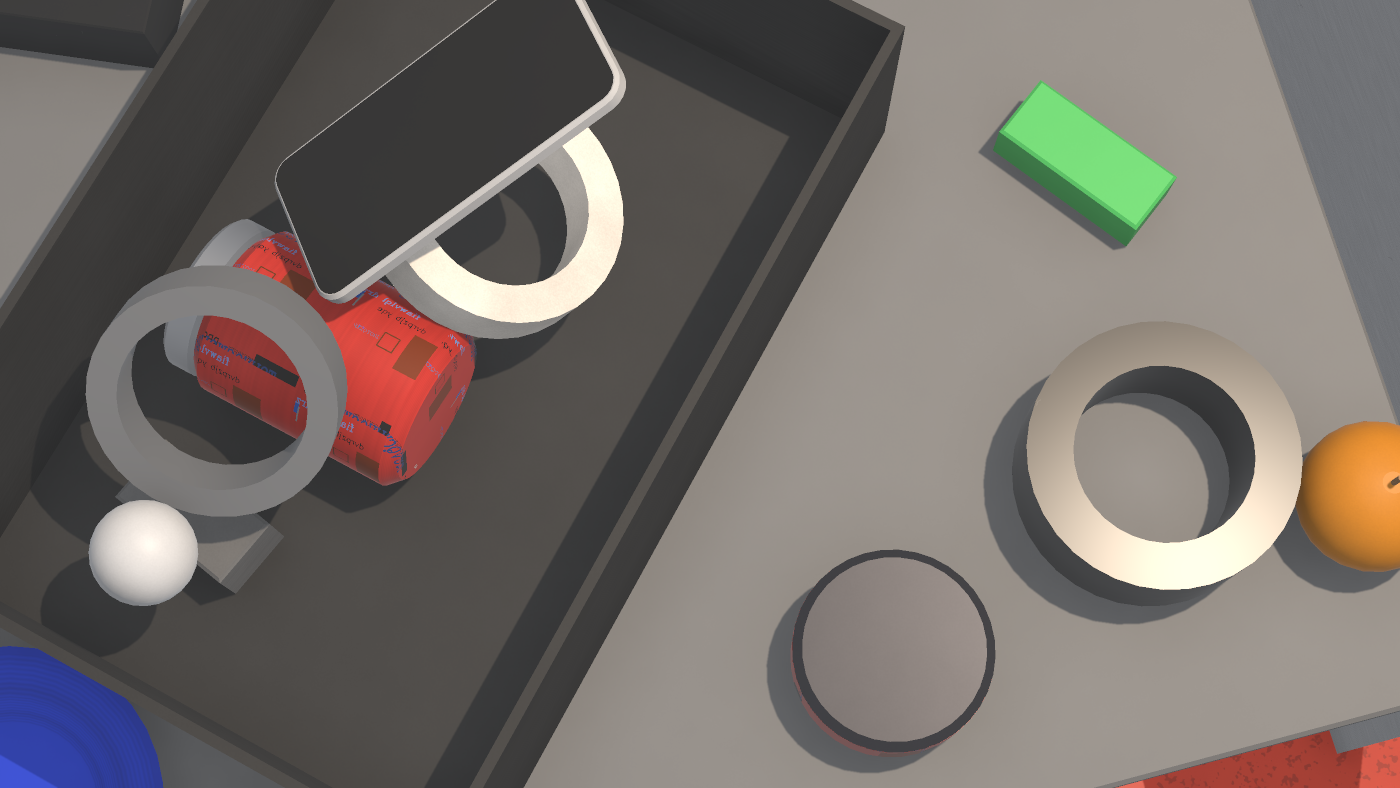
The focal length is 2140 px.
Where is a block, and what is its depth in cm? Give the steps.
Pixel: (1083, 163)
Edges: (1014, 113), (1152, 212)
Apparent size = sqrt((1152 - 1014)^2 + (212 - 113)^2) = 170 px
Physical size: about 7.5 cm
Depth = focal length * physical size / apparent size = 2140 * 7.5 / 170 = 94.4 cm
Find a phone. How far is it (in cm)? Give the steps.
Pixel: (445, 138)
Edges: (297, 241), (596, 23)
Apparent size = sqrt((596 - 297)^2 + (241 - 23)^2) = 370 px
Physical size: about 15.3 cm
Depth = focal length * physical size / apparent size = 2140 * 15.3 / 370 = 88.5 cm
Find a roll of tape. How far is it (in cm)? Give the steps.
Pixel: (183, 471)
Edges: (104, 334), (331, 447)
Apparent size = sqrt((331 - 104)^2 + (447 - 334)^2) = 254 px
Physical size: about 9.9 cm
Depth = focal length * physical size / apparent size = 2140 * 9.9 / 254 = 83.4 cm
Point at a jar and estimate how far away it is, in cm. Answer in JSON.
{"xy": [376, 345], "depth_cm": 88.1}
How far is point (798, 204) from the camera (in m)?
0.850
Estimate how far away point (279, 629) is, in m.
0.930
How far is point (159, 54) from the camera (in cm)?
97.9
